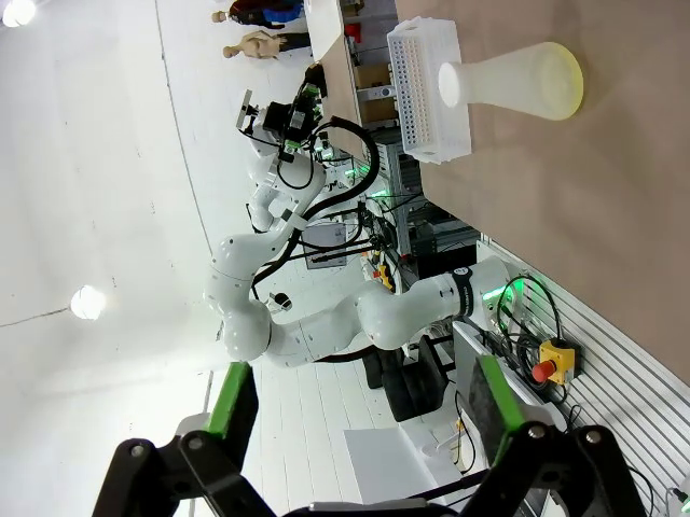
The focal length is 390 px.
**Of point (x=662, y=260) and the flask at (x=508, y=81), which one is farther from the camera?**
The flask at (x=508, y=81).

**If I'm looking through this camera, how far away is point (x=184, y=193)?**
431.6 centimetres.

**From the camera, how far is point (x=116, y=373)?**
379.7 centimetres.

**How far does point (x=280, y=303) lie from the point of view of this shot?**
254.1 centimetres.

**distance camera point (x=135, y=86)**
369.3 centimetres.

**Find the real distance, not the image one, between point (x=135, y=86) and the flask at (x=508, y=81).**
457.4 centimetres.

